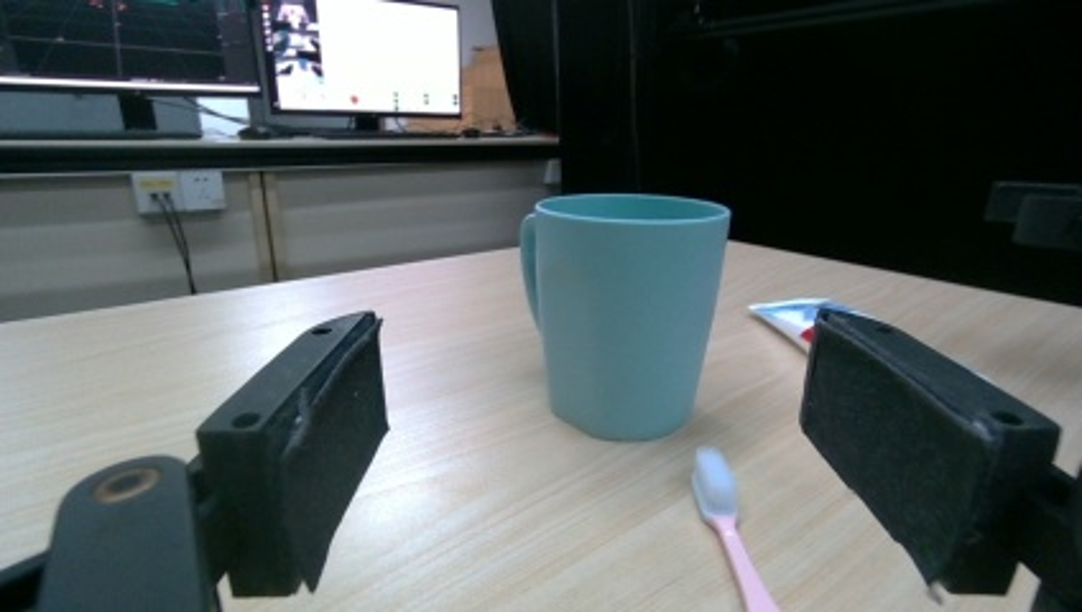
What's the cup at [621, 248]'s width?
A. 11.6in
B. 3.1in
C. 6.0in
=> B.
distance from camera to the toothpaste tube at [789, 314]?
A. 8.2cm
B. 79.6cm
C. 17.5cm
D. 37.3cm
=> D.
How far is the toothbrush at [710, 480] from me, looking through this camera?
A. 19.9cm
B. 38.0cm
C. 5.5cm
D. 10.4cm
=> A.
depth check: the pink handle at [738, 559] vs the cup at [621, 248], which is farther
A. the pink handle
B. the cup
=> B.
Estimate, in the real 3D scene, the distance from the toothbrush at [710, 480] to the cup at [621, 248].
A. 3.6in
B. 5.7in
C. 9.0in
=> A.
